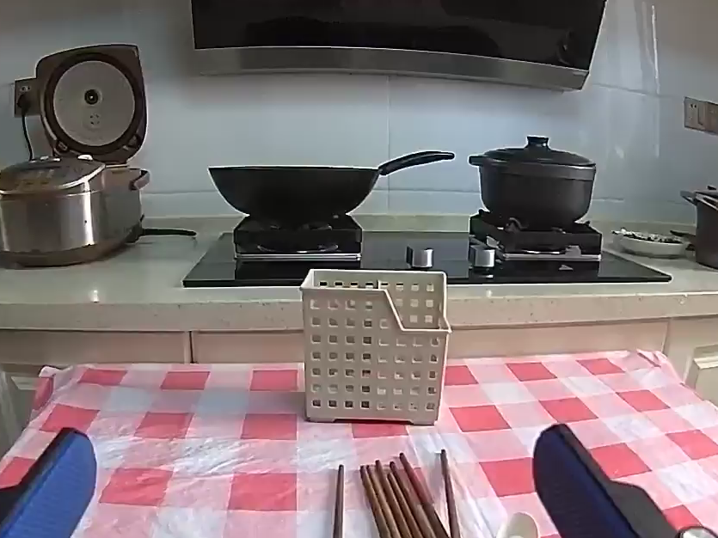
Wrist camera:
Input: If this photo were cropped to just its left half, would most of the black pot at (539, 185) survive the crop?
(A) no
(B) yes
Output: A
Input: Suppose I mirror this picture across its vertical axis. Would the black pot at (539, 185) then appear on the left or right?
(A) left
(B) right
Output: A
